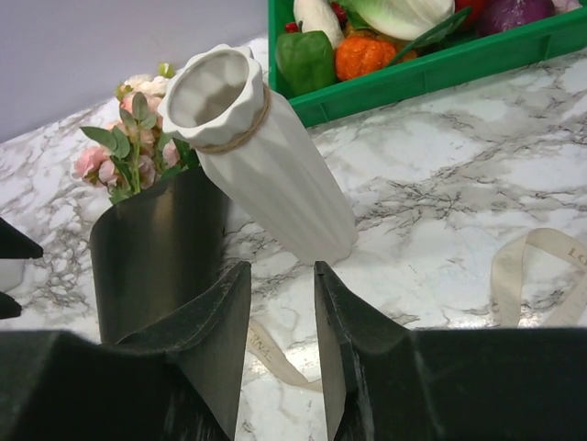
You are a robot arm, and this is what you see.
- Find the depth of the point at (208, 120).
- 9.9 inches.
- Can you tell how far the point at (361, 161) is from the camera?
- 17.3 inches.
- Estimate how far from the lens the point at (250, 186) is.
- 9.7 inches.
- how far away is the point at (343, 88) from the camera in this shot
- 16.3 inches.
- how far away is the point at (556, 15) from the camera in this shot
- 15.1 inches.
